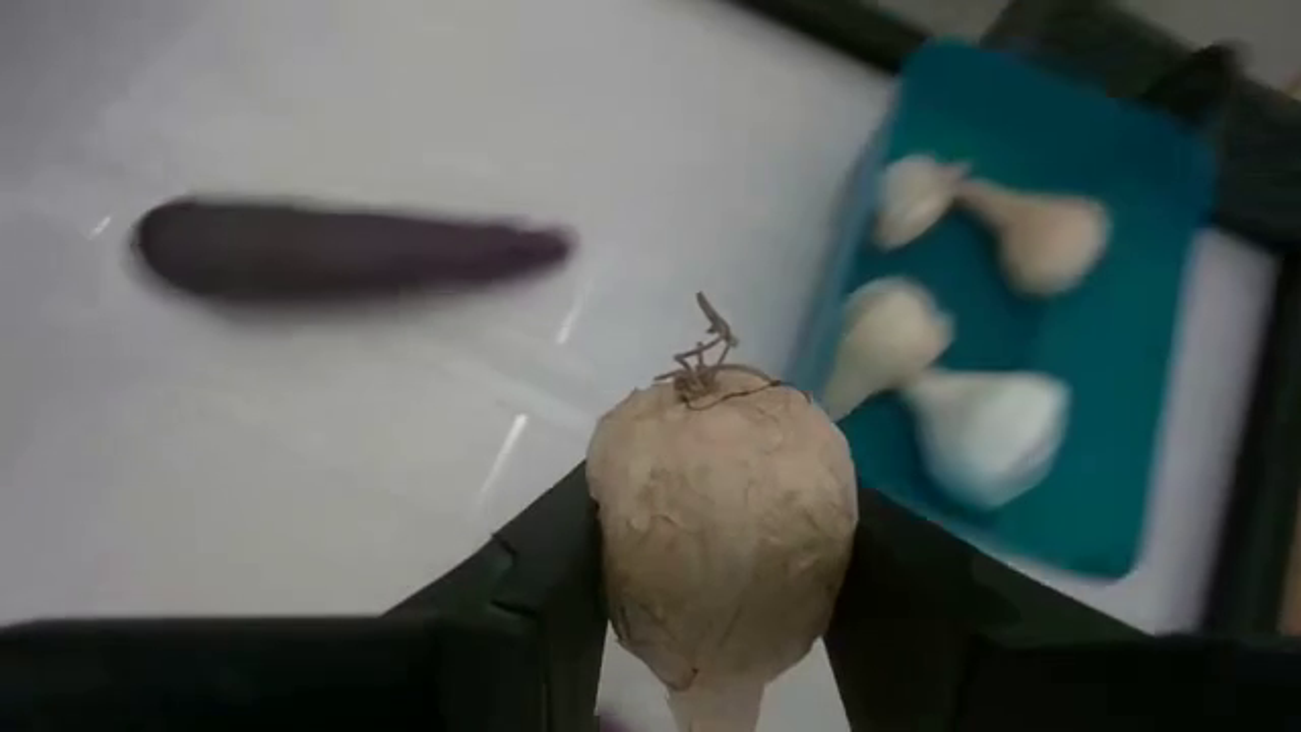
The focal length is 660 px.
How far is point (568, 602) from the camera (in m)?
0.066
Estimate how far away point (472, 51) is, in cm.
30.8
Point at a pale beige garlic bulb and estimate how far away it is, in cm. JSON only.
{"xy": [722, 491], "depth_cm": 7.9}
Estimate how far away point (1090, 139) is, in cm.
27.3
